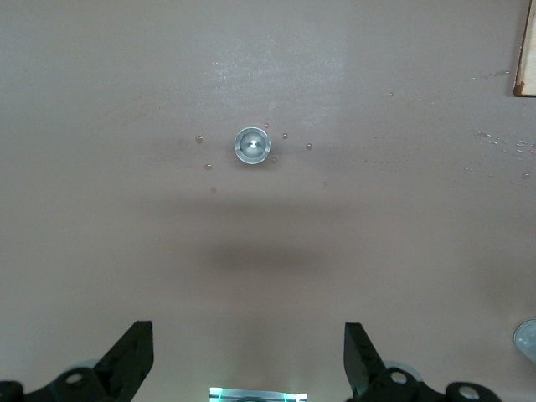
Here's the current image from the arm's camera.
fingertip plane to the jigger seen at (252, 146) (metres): 0.291
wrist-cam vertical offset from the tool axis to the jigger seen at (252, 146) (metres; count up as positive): 0.116
